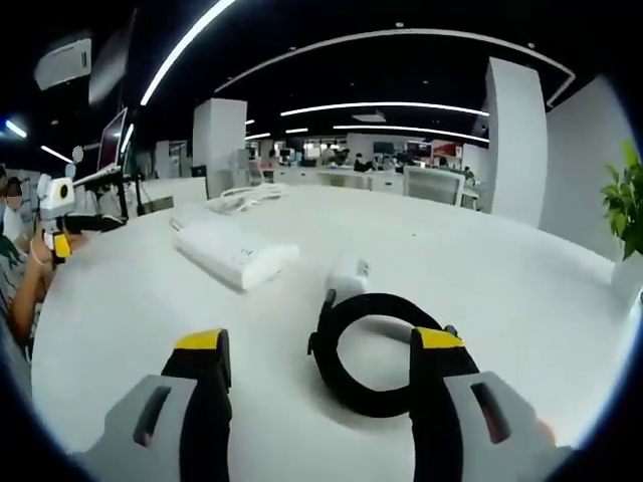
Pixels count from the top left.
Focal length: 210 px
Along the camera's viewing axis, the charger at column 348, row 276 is 17.5 centimetres out.
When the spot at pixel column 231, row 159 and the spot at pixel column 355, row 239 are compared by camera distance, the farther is the spot at pixel column 231, row 159.
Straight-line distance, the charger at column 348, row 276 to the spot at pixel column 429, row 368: 11.2 centimetres.
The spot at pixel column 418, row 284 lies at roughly 23.8 centimetres from the camera.
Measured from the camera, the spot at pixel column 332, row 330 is 13.2 centimetres away.
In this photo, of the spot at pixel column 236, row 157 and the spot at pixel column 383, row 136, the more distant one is the spot at pixel column 383, row 136.
